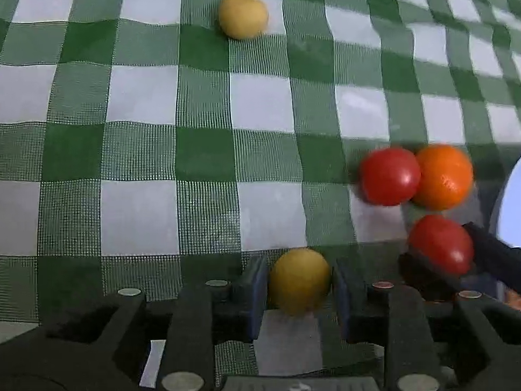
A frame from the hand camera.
Q1. If the small yellow fruit at <243, 15> is pushed straight away from the plastic-wrapped orange fruit at <446, 168>, which way does the small yellow fruit at <243, 15> slide in the image, left or right?
A1. Left

Q2. Does nudging the plastic-wrapped orange fruit at <446, 168> on its right side, as the camera sees it, move it closer or farther, relative to the small yellow fruit at <243, 15>?
A2. Closer

Q3. If you were aiming the camera, would you swing it right or left to put the red tomato at <389, 173> dead centre?
A3. Right

